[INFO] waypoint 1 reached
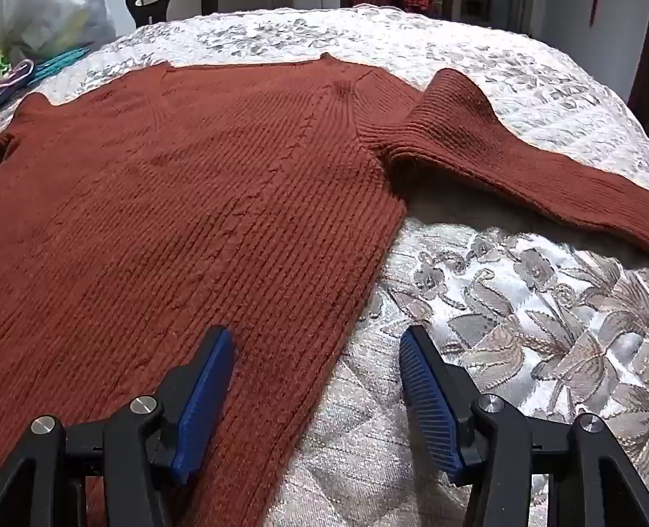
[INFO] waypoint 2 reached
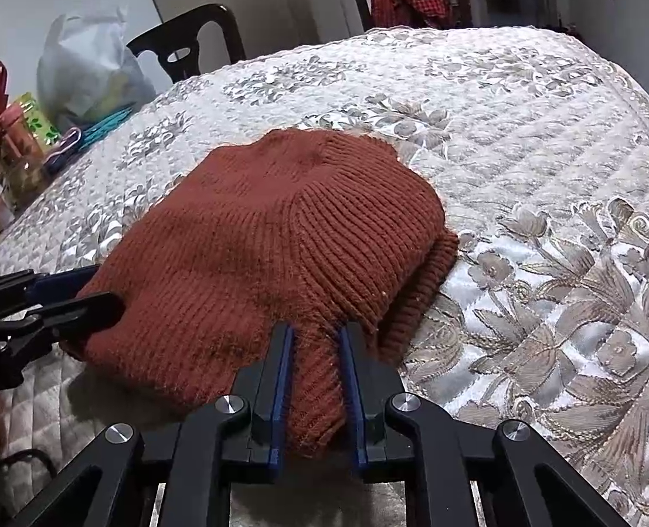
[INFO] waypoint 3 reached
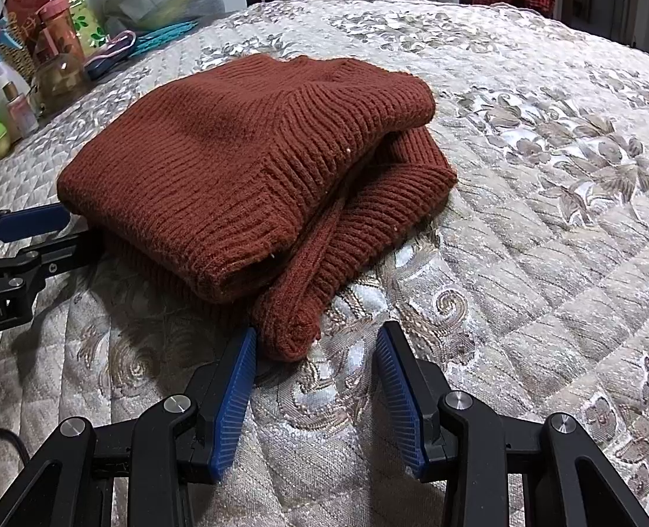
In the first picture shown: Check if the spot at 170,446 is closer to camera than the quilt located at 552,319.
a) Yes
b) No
a
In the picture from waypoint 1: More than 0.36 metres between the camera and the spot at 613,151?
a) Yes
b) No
b
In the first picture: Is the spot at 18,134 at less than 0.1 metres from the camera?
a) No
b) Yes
a
